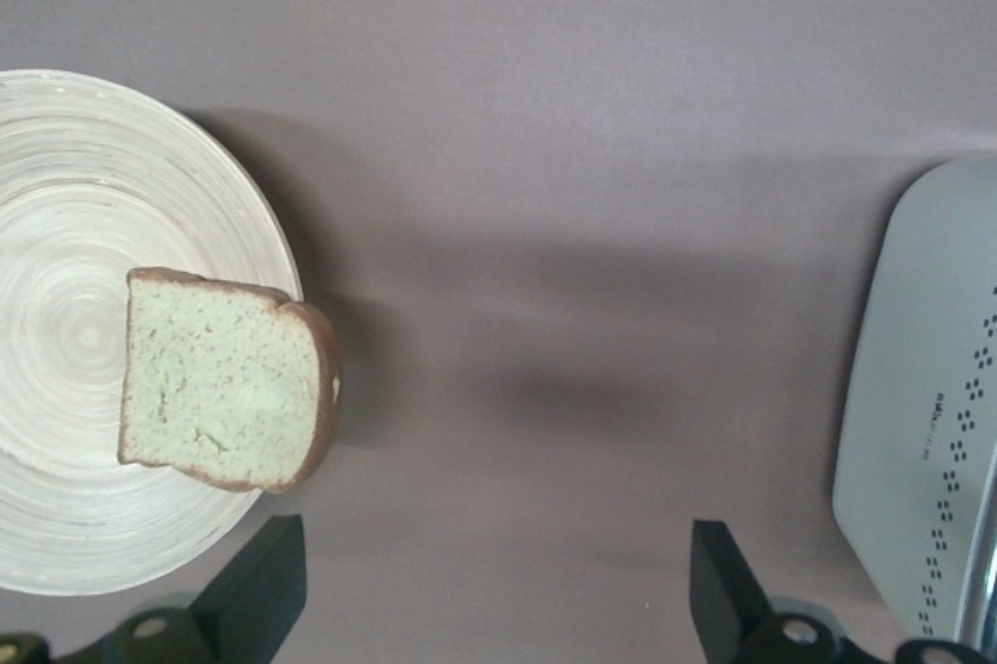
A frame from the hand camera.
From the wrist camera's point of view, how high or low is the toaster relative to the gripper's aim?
up 0.4 cm
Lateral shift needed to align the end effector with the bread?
left 19.3 cm
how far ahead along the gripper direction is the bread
24.7 cm
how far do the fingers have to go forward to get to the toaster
10.9 cm
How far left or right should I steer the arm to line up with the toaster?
right 18.1 cm
